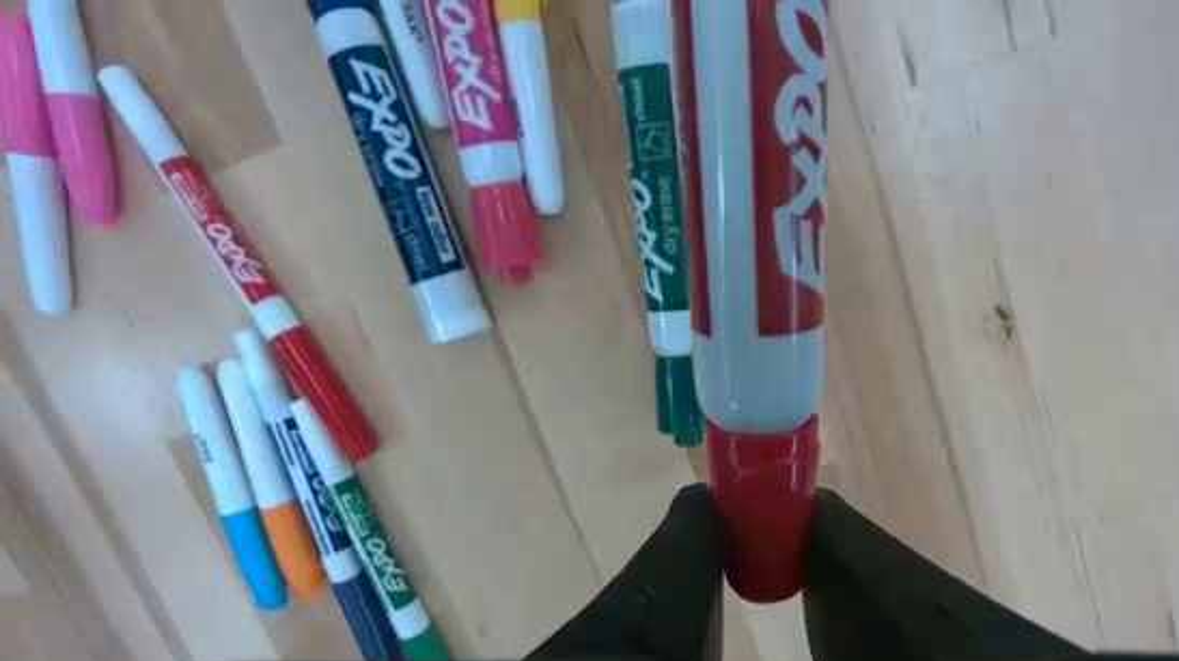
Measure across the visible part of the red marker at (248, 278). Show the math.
Real span ≈ 13.6 cm
Opposite edges: (108, 67), (366, 454)
Span in the image = √((366 - 108)² + (454 - 67)²) = 465 px
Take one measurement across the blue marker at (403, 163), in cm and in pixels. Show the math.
Real span ≈ 1.6 cm
Opposite edges: (371, 175), (425, 155)
Span in the image = √((425 - 371)² + (175 - 155)²) = 58 px
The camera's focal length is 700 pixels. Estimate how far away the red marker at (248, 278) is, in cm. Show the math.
Depth = focal length · real span / span in the image = 700 · 13.6 / 465 = 20.5 cm
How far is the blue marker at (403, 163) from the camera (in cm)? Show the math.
Depth = focal length · real span / span in the image = 700 · 1.6 / 58 = 19.3 cm
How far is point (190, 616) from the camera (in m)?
0.262
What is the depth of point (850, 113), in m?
0.192
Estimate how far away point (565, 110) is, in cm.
20.0
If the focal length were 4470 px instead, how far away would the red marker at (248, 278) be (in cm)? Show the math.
Depth = focal length · real span / span in the image = 4470 · 13.6 / 465 = 130.7 cm
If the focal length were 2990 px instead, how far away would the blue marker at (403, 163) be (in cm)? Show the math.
Depth = focal length · real span / span in the image = 2990 · 1.6 / 58 = 82.5 cm
